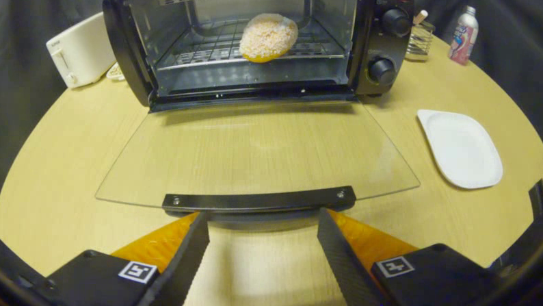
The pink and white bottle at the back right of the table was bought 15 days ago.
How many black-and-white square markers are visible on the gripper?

Two.

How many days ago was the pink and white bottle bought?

15 days ago.

Estimate the distance between the camera and the spot at column 317, row 148.

About 0.246 m.

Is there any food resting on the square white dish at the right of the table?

No, it's empty.

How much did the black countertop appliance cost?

The photo can't show what it cost, so I can't tell.

Could you estimate how far the toaster oven at column 260, row 34 is from the camera?

About 0.199 m.

